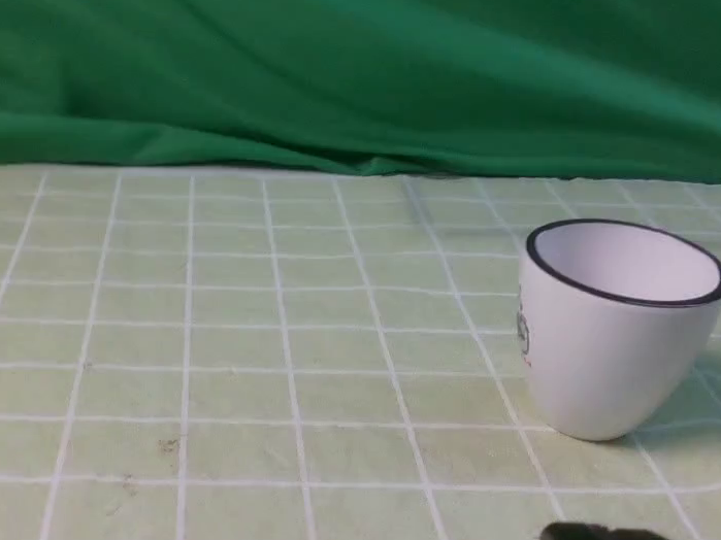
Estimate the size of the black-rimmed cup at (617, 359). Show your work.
Real span ≈ 9.2 cm
Edges: (610, 439), (630, 223)
Span in pixels = √((630 - 610)² + (439 - 223)²) = 217 px
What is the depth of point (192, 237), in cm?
53.8
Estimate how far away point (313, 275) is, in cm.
50.6
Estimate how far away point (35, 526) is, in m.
0.33
